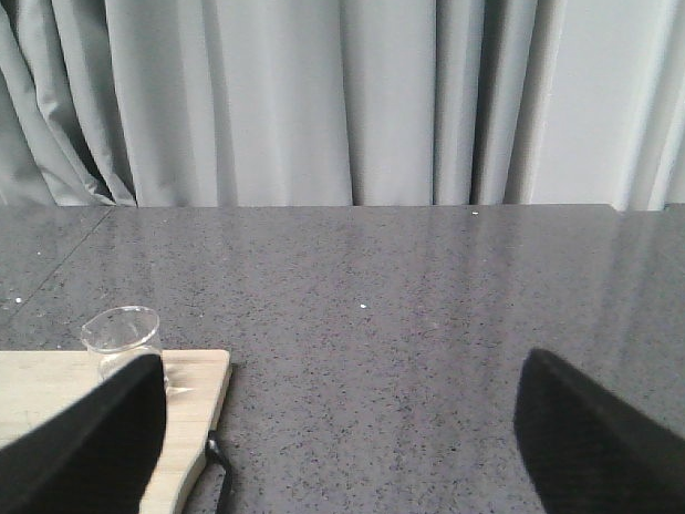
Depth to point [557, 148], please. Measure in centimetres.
70.3 centimetres

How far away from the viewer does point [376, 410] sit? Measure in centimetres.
40.3 centimetres

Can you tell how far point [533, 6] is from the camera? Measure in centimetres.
62.4 centimetres

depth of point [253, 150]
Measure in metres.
0.722 metres

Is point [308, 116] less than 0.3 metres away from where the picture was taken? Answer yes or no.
no

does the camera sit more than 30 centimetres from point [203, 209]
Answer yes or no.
yes

